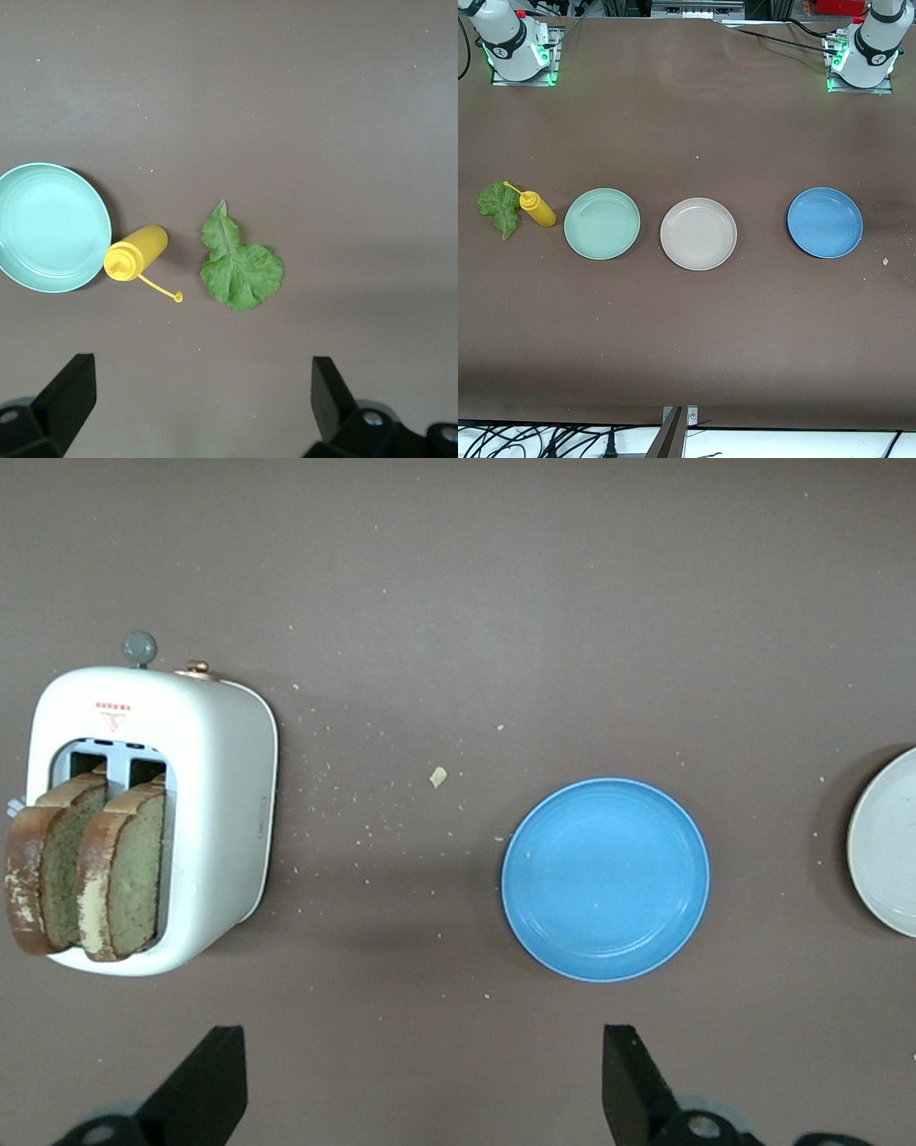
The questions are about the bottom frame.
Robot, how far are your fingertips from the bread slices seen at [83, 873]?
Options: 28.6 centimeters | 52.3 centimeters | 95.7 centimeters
28.6 centimeters
